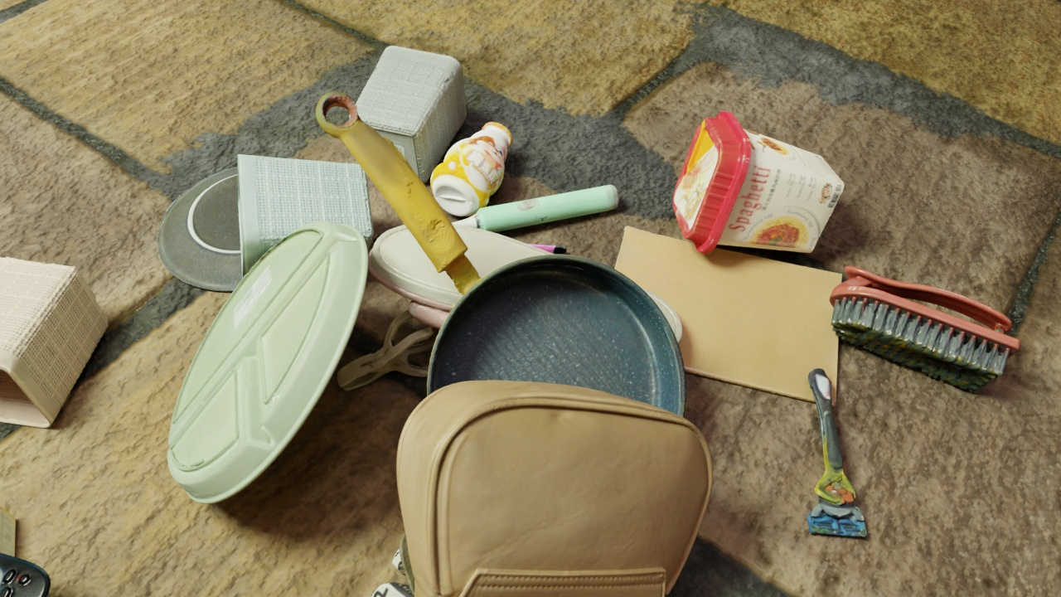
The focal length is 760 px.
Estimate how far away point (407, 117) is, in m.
0.762
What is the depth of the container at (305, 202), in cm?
69.3
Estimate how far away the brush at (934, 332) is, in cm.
65.6
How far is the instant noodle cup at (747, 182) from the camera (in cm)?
72.3
